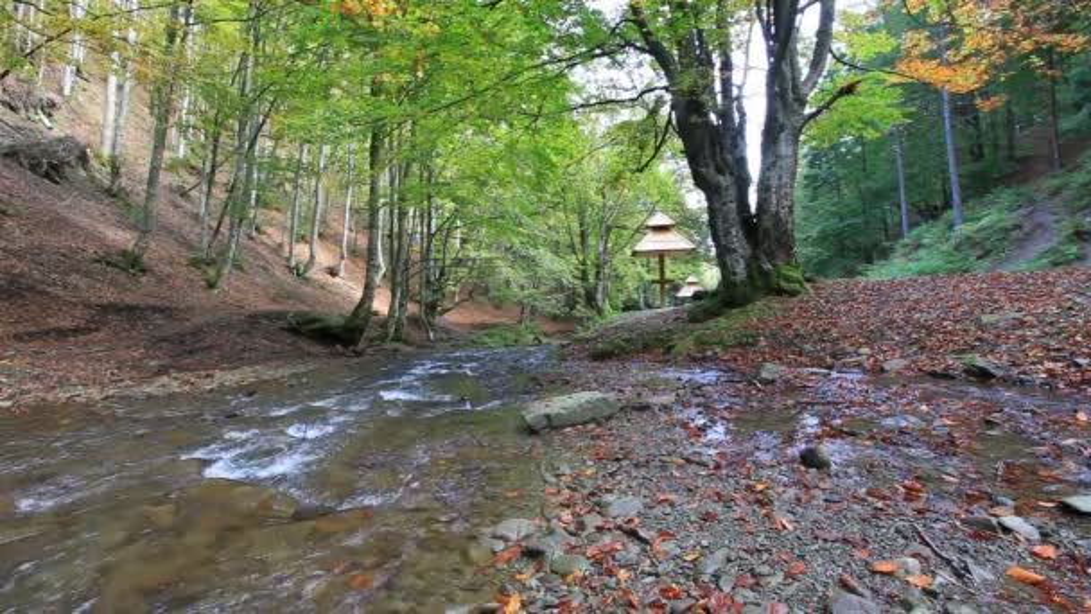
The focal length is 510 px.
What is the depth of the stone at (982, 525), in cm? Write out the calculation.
Edge pixels: (960, 520), (999, 527)
True size ≈ 19.2 cm
Size in pixels = √((999 - 960)² + (527 - 520)²) = 40 px
Depth = focal length · true size / size in pixels = 510 · 19.2 / 40 = 244.8 cm
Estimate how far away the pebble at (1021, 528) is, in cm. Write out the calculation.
Edge pixels: (998, 516), (1040, 539)
True size ≈ 22.2 cm
Size in pixels = √((1040 - 998)² + (539 - 516)²) = 48 px
Depth = focal length · true size / size in pixels = 510 · 22.2 / 48 = 235.9 cm
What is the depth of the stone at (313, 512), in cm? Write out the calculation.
Edge pixels: (291, 513), (336, 510)
True size ≈ 29.5 cm
Size in pixels = √((336 - 291)² + (513 - 510)²) = 45 px
Depth = focal length · true size / size in pixels = 510 · 29.5 / 45 = 334.3 cm
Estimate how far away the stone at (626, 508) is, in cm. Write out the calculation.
Edge pixels: (604, 509), (642, 506)
True size ≈ 23.0 cm
Size in pixels = √((642 - 604)² + (509 - 506)²) = 38 px
Depth = focal length · true size / size in pixels = 510 · 23.0 / 38 = 308.7 cm
